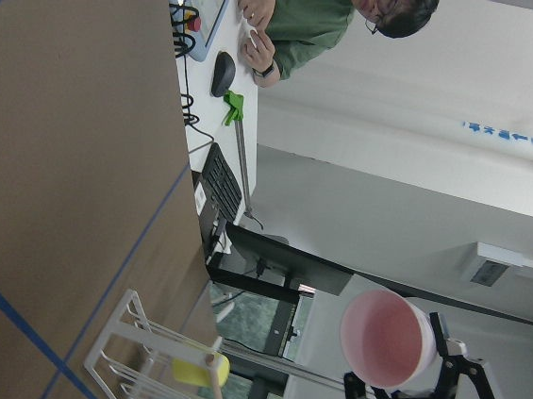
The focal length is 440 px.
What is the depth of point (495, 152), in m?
2.383
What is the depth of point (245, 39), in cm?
121.0
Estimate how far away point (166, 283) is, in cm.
85.4
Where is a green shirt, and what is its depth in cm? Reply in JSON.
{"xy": [306, 27], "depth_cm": 137.0}
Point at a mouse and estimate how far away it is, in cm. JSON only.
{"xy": [224, 74], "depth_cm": 106.2}
